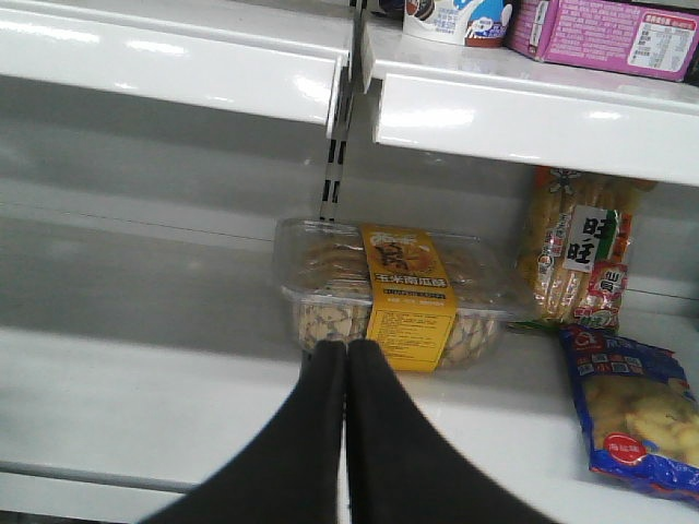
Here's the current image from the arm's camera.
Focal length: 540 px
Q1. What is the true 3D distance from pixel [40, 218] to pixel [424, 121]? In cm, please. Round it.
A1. roughly 61 centimetres

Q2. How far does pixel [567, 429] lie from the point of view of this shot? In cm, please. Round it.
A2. roughly 48 centimetres

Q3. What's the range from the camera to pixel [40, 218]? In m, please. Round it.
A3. roughly 0.67 metres

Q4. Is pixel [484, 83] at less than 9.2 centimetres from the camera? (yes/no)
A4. no

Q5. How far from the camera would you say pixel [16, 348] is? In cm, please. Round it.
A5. roughly 47 centimetres

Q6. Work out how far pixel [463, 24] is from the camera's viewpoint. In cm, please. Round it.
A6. roughly 33 centimetres

